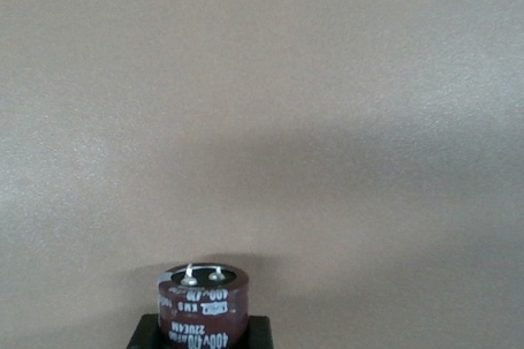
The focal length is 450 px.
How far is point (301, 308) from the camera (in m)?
0.18
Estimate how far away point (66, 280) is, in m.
0.18
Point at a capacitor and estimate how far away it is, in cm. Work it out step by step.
Pixel: (203, 297)
Edges: (164, 345), (245, 345)
Size in the image = 245 - 164 = 81 px
Actual size ≈ 2.6 cm
Distance from the camera = focal length · actual size / size in the image = 450 · 2.6 / 81 = 14.4 cm
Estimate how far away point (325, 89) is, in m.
0.18
